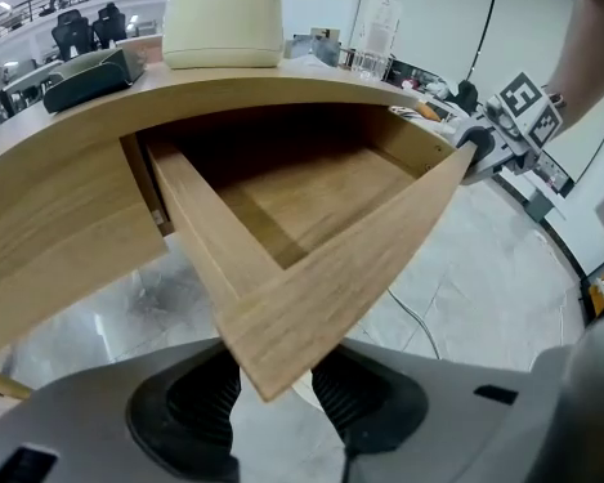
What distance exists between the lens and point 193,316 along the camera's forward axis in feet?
1.42

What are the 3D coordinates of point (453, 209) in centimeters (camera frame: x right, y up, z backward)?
(89.5, 18.6, -100.6)

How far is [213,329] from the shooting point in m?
0.42

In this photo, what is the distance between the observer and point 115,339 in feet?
1.11

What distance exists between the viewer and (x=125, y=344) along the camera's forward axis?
0.34 metres

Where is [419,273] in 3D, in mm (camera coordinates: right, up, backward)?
(421, -113, -652)

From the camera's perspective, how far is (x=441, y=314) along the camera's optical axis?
0.57m

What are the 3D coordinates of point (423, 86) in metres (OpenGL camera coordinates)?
(1.580, 1.916, -1.899)

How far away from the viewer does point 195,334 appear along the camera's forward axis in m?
0.40

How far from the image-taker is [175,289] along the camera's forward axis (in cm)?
46.6

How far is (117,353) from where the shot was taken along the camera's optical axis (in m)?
0.32

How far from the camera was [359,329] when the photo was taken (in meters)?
0.49

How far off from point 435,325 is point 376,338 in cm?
23.4
